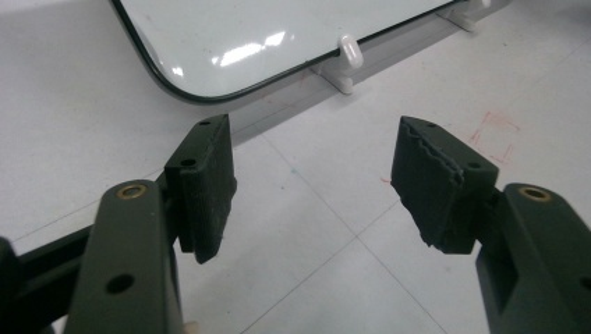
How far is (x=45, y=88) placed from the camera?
0.189 m

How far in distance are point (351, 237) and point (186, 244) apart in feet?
0.308

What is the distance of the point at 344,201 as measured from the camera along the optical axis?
16.8 centimetres

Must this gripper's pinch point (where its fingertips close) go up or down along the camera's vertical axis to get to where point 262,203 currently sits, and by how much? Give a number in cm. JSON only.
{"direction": "down", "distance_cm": 2.4}

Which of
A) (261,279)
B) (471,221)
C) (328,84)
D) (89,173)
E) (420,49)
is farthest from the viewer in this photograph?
(420,49)

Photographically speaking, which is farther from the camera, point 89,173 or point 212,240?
point 89,173

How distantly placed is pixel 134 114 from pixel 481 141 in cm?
23.0

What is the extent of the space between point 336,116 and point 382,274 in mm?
106

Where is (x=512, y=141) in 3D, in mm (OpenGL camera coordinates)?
(154, 19, -213)

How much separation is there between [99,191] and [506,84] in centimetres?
30.6

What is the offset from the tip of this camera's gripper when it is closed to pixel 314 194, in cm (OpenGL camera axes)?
(0.6, -2.0, -6.0)

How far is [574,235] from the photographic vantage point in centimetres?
6.1

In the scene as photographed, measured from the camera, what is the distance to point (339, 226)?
0.521 ft

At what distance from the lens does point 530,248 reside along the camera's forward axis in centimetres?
5.9

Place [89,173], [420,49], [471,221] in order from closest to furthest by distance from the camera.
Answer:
[471,221]
[89,173]
[420,49]

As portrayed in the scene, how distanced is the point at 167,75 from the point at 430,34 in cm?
24.6

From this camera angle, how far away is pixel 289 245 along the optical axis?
149mm

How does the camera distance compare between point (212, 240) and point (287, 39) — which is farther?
point (287, 39)

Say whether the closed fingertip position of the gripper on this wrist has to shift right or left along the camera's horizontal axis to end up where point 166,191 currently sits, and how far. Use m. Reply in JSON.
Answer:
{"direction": "left", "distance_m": 0.040}

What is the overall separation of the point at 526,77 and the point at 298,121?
0.702 feet

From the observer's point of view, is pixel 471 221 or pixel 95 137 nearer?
pixel 471 221

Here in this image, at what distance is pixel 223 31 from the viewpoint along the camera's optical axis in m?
0.158

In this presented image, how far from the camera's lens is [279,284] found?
0.453ft

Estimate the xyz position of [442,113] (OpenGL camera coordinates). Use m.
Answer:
(0.108, 0.040, -0.221)

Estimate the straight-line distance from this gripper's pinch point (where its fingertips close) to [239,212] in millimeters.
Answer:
65

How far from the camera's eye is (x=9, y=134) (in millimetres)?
166

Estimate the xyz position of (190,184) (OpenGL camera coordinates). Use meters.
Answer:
(-0.027, -0.004, -0.078)
